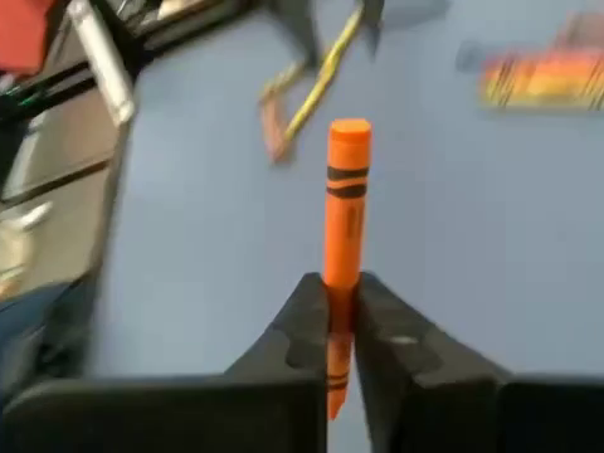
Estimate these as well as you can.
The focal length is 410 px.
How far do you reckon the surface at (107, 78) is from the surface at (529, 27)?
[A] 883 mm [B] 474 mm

[B]

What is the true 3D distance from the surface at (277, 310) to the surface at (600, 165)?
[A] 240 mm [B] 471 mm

[A]

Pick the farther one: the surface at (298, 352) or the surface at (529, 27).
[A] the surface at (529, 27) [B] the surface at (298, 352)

[A]

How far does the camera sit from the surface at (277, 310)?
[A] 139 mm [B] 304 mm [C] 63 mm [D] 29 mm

[B]

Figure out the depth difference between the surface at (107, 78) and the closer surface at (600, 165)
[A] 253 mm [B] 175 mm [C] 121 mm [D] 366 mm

[A]

